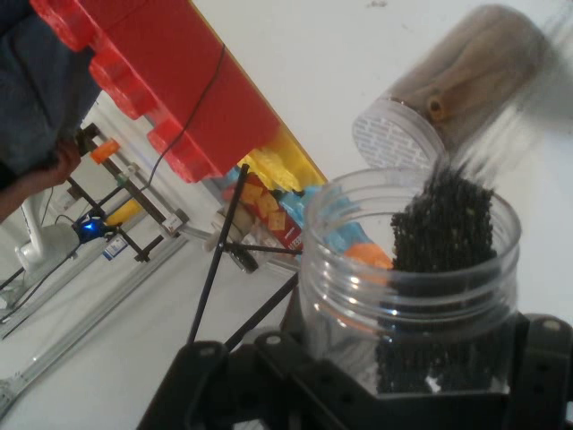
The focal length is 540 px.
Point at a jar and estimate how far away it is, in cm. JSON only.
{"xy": [436, 107], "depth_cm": 31.7}
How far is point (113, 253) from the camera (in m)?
2.239
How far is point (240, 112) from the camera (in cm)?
93.2
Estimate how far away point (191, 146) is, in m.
0.918
